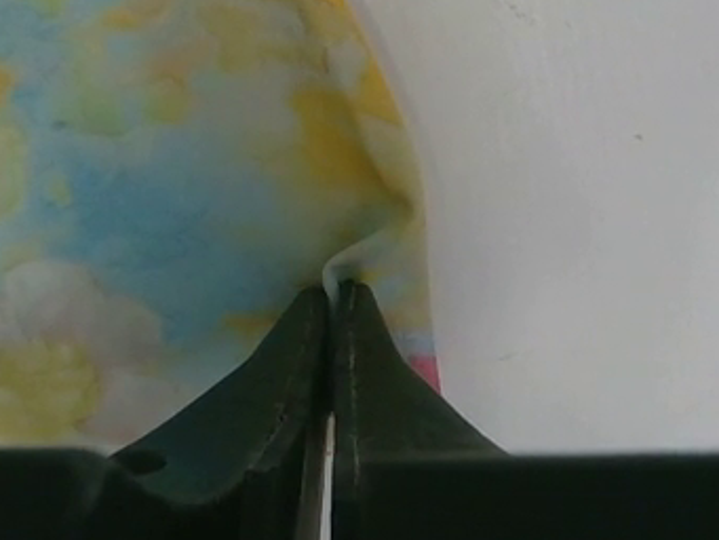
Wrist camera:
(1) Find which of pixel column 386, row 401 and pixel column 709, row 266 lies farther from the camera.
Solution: Pixel column 709, row 266.
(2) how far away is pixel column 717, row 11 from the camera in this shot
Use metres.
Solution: 0.148 m.
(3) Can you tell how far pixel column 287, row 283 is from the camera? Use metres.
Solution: 0.143 m.
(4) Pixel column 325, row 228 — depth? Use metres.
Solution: 0.140 m.
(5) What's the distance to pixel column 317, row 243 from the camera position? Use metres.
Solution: 0.141 m.
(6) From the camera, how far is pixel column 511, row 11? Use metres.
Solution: 0.137 m.
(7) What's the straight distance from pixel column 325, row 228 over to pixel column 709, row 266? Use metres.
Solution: 0.084 m.
